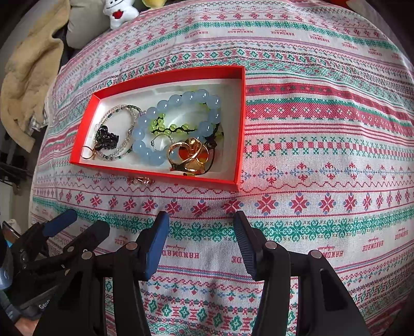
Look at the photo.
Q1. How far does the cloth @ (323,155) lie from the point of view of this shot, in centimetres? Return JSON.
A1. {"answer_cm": 13.0}

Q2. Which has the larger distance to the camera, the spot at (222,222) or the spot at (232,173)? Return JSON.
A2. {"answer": "spot at (222,222)"}

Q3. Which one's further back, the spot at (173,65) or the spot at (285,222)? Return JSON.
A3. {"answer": "spot at (173,65)"}

